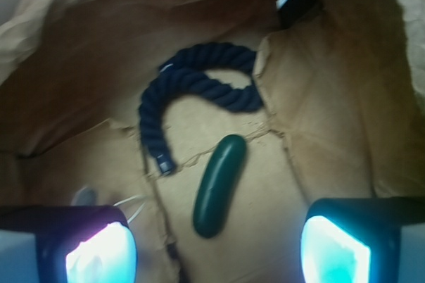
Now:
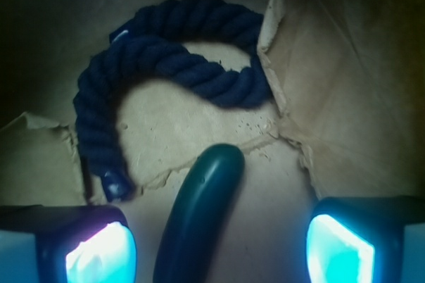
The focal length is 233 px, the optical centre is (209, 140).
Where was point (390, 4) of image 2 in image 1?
[340, 41]
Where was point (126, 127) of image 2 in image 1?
[169, 127]
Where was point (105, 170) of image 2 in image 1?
[159, 153]
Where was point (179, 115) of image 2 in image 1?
[204, 118]
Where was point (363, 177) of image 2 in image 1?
[327, 155]
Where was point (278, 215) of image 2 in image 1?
[271, 180]
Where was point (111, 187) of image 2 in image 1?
[162, 165]
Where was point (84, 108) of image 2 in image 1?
[145, 114]
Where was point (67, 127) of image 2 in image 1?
[133, 127]
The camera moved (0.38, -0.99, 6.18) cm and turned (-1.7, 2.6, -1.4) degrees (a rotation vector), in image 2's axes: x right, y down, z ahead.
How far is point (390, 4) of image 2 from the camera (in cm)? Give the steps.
In image 1: (340, 41)
Lens distortion: too large to triangulate
Depth by eye ≈ 9.3 cm
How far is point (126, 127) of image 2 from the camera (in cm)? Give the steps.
In image 1: (169, 127)
Lens distortion: small
With the camera's turn undone = (169, 127) rotated by (1.7, -2.6, 1.4) degrees = (158, 119)
Parallax in x = 158 - 126 = 32 px
Pixels from centre = 158 - 209 = -51 px
Depth = (focal length · move right - pixels from centre · move ahead) / parallax = (233 · 0.38 - (-51) · 6.18) / 32 = (88.54 - (-315.18)) / 32 = 403.72 / 32 = 12.6 cm
